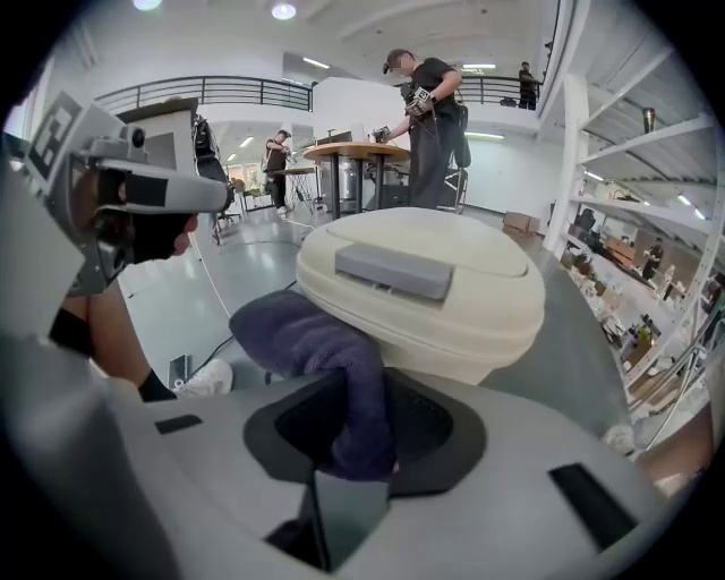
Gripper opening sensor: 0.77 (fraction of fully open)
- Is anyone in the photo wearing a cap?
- Yes, someone is.
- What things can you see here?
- A cream-coloured container with a grey latch, a dark purple cloth, a round wooden table, white shelves, a cardboard box and several people.
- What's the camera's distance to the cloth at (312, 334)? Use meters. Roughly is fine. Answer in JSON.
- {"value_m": 0.11}
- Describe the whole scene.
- A gripper is holding a dark purple cloth next to a cream-coloured container in a bright indoor space. Behind it, people stand near tables on a shiny grey floor, and white shelving runs along the right side. A dark railing lines an upper level at the back.
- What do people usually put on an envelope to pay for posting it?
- A postage stamp
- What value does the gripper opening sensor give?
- 0.77 of fully open
